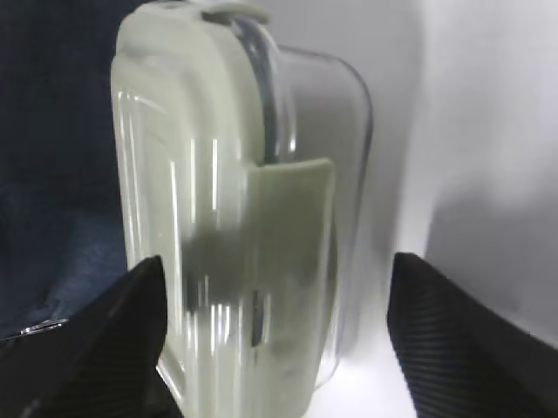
[INFO] depth to pixel column 51, row 352 (centimetres): 7.4
[INFO] range pixel column 200, row 233 to pixel column 51, row 352 (centimetres): 4.3
[INFO] 3D dist the lunch box seen at column 236, row 219 to pixel column 470, row 91 (centimetres): 6.9
